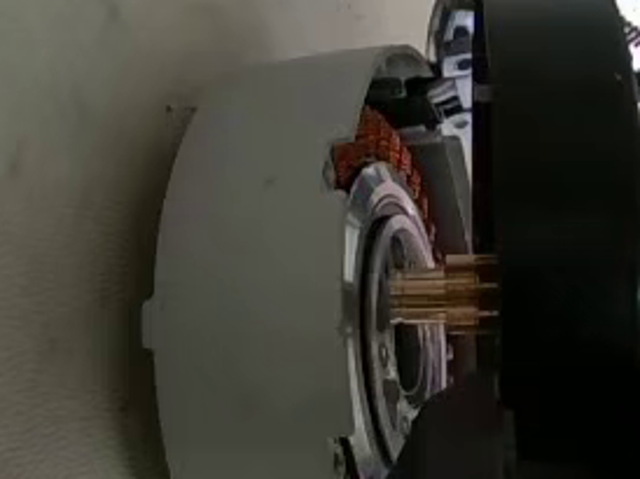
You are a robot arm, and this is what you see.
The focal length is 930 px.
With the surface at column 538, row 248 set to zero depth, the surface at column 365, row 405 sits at 0.027 m.
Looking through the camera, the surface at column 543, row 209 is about 0.088 m away.
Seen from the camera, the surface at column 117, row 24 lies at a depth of 0.140 m.
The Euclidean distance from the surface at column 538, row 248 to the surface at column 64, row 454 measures 0.066 m.
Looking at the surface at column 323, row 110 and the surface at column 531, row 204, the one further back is the surface at column 323, row 110.
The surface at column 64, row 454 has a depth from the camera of 0.118 m.
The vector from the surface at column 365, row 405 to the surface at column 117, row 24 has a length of 0.067 m.
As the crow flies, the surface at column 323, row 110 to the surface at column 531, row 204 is 0.048 m.
